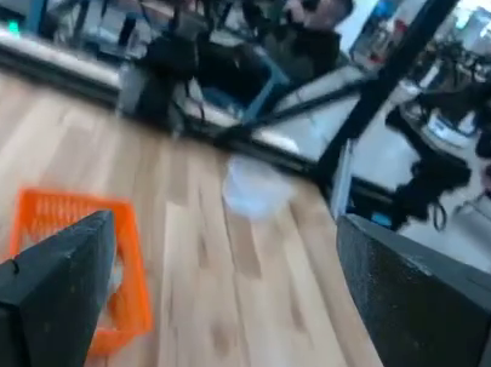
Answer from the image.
Along the approach vector, what's the offset from the TCP to the small orange perforated plastic bin @ (50,210) in inches? Just the number.
10.1
Could you tell me how far to the left or right the small orange perforated plastic bin @ (50,210) is from the fingers in inches? Just the number. Positive means left.
6.2
